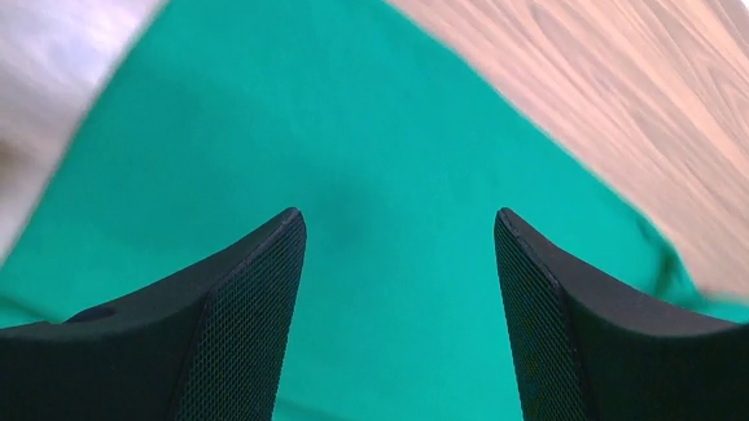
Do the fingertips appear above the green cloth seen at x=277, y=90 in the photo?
no
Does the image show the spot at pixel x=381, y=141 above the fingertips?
yes
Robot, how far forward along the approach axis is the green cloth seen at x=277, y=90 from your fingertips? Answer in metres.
roughly 0.106m
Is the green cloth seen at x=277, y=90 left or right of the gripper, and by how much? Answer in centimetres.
6.3cm to the left
